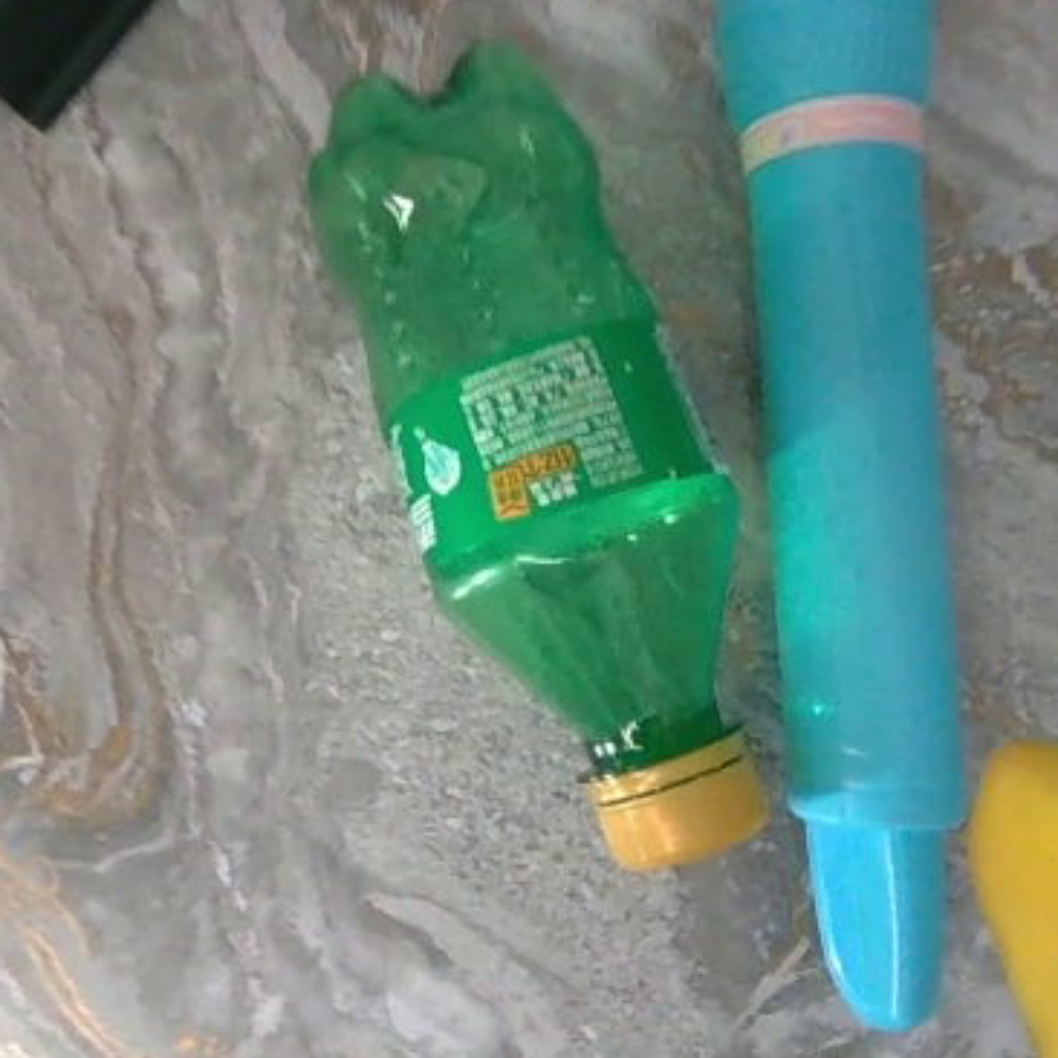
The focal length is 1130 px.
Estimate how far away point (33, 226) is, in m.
0.30
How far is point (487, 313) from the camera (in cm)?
20.9
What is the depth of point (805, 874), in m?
0.23
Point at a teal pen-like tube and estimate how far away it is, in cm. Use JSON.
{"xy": [822, 1], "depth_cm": 22.7}
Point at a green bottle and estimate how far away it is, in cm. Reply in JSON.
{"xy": [570, 495], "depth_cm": 19.4}
